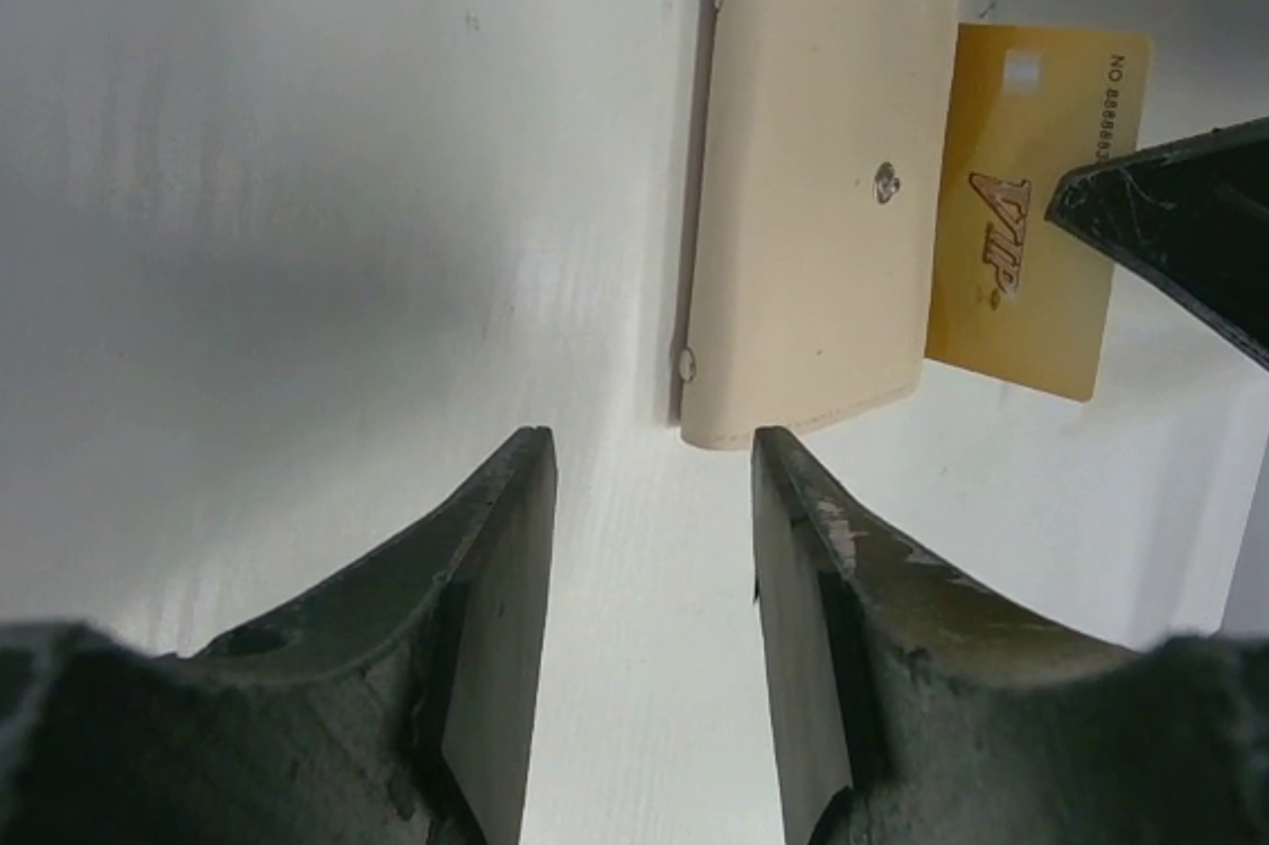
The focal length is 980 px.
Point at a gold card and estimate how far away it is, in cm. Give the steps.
Location: (1051, 82)
Edges: (1001, 378), (1057, 29)
Size in pixels = √((1057 - 1001)² + (378 - 29)²) = 353 px
Actual size ≈ 8.3 cm
Distance = focal length × actual size / size in pixels = 980 × 8.3 / 353 = 23.0 cm
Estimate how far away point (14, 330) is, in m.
0.114
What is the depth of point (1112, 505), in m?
0.435
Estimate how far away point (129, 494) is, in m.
0.127
